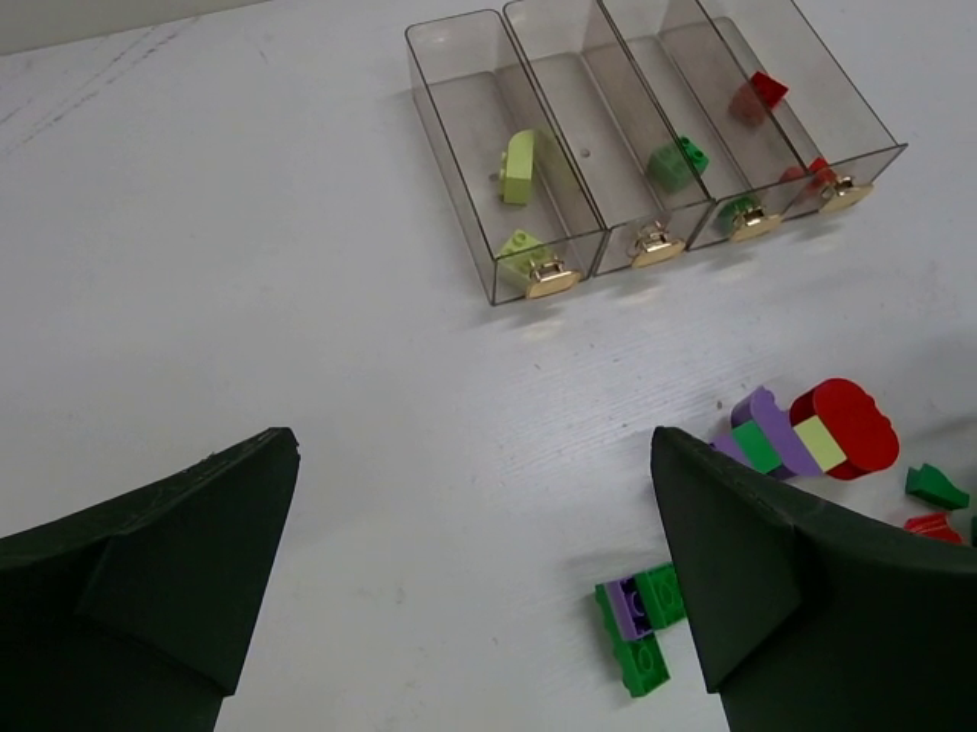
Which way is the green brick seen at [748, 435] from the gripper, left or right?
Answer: To reach the green brick seen at [748, 435], the hand has to go right.
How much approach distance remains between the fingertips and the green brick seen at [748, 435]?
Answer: To be level with the green brick seen at [748, 435], the gripper must still advance 119 mm.
